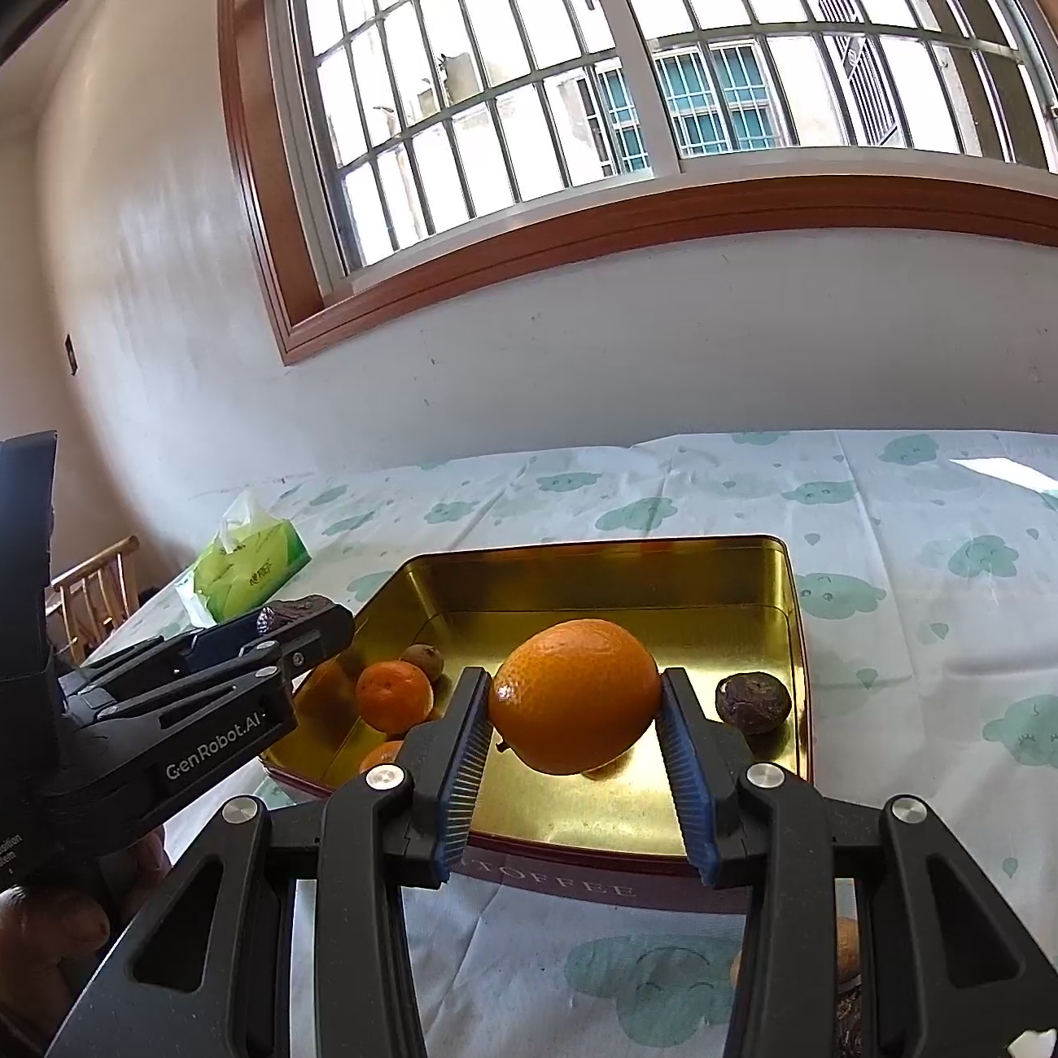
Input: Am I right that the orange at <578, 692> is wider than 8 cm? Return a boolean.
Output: False
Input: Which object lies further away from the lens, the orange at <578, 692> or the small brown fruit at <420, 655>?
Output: The small brown fruit.
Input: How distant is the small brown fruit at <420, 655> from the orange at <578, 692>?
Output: 19.5 cm.
